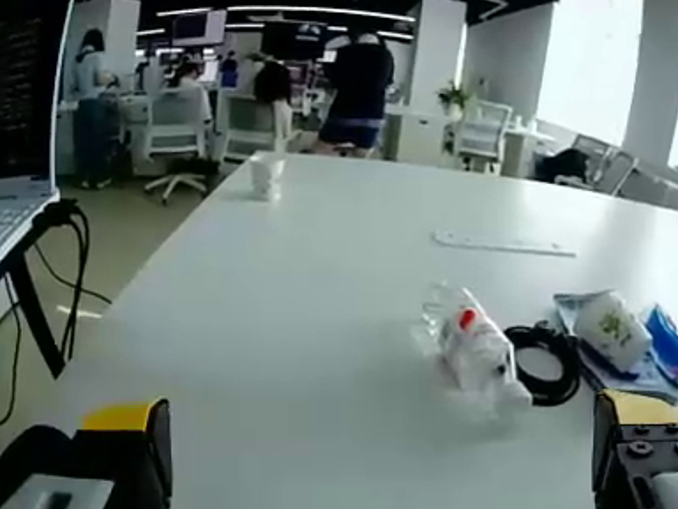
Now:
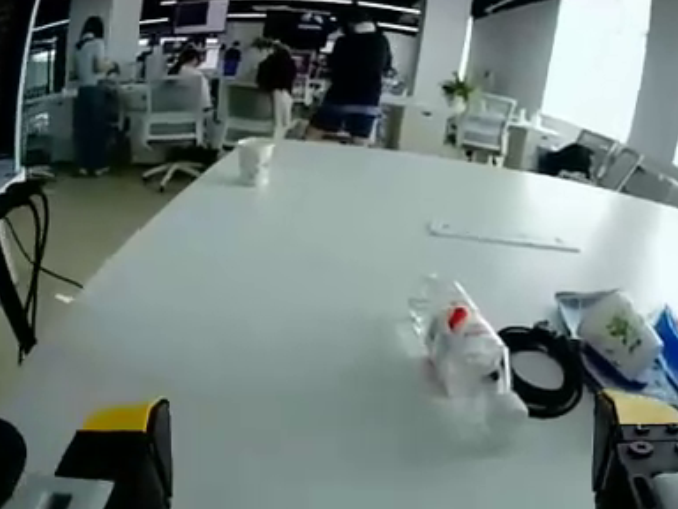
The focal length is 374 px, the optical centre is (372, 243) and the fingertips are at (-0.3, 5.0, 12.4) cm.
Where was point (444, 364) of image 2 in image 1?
[456, 360]
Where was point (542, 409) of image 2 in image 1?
[545, 398]
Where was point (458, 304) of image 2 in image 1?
[467, 307]
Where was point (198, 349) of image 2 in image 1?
[226, 356]
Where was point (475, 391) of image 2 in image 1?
[485, 383]
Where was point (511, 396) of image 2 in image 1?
[517, 385]
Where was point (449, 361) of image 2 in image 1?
[461, 357]
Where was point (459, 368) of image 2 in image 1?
[470, 363]
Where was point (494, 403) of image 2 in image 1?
[502, 392]
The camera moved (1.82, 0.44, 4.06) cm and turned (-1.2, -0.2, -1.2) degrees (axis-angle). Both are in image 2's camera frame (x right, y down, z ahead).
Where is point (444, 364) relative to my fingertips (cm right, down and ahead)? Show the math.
Match in image 1: (456, 360)
Lens distortion: too large to triangulate
Depth ≈ 29.2 cm
Right of the camera ≈ 5.9 cm
Down from the camera ≈ 9.9 cm
Offset = (right, down, depth) − fingertips = (5.9, 9.9, 29.2) − (-0.3, 5.0, 12.4) = (6.2, 4.9, 16.8) cm
Between the fingers? no
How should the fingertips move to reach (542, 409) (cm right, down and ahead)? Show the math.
Match in image 1: (545, 398)
Lens distortion: large, but it mostly cancels out here
Without the rotation = (545, 398) rotated by (1.2, 0.2, 1.2) degrees = (542, 393)
Disparity in y = 393 − 409 = -16 px
Pixels from centre = 393 − 243 = 150 px
Depth = (focal length × move down − pixels from centre × move ahead) / disparity = (374 × 0.44 − 150 × 4.06) / (-16) = (164.56 − 609) / (-16) = -444.44 / (-16) = 27.8 cm
Right of the camera ≈ 14.9 cm
Down from the camera ≈ 14.4 cm
Offset = (right, down, depth) − fingertips = (14.9, 14.4, 27.8) − (-0.3, 5.0, 12.4) = (15.2, 9.4, 15.4) cm
Between the fingers? no
